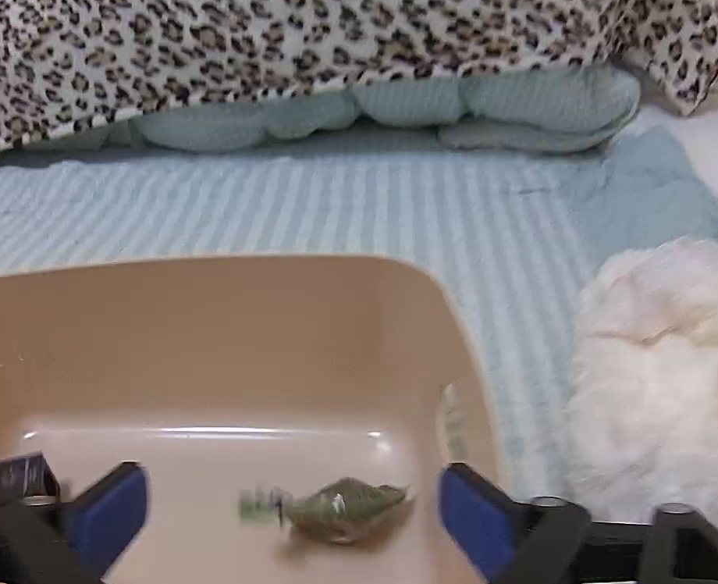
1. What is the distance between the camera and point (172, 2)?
594 millimeters.
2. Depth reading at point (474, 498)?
113 millimeters.
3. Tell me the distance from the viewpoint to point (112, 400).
329 millimeters.
